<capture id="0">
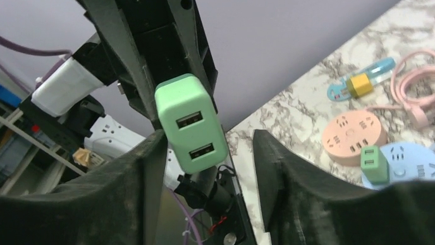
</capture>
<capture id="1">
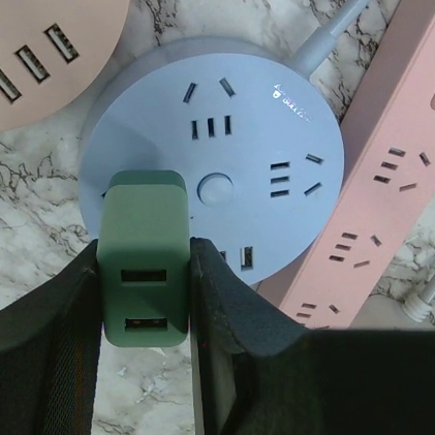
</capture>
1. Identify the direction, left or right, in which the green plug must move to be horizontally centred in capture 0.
Left.
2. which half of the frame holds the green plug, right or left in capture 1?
Left.
